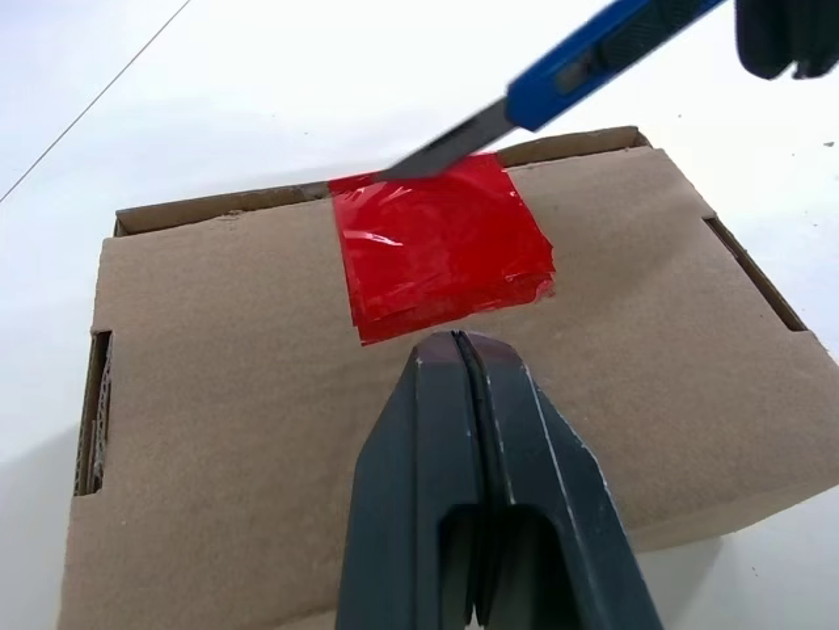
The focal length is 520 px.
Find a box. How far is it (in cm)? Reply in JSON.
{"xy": [237, 394], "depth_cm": 10.3}
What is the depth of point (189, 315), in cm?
11.4
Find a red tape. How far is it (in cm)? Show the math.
Location: (438, 250)
Endpoints: (344, 263), (538, 228)
Size in the image = sqrt((538 - 344)^2 + (263 - 228)^2) = 197 px
Physical size ≈ 4.7 cm
Depth = focal length * physical size / size in the image = 520 * 4.7 / 197 = 12.4 cm
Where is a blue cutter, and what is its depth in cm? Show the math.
Location: (631, 26)
Endpoints: (535, 65), (566, 109)
Size in the image = sqrt((566 - 535)^2 + (109 - 65)^2) = 54 px
Physical size ≈ 1.1 cm
Depth = focal length * physical size / size in the image = 520 * 1.1 / 54 = 10.6 cm
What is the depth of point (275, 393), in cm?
10.3
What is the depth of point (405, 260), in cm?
12.0
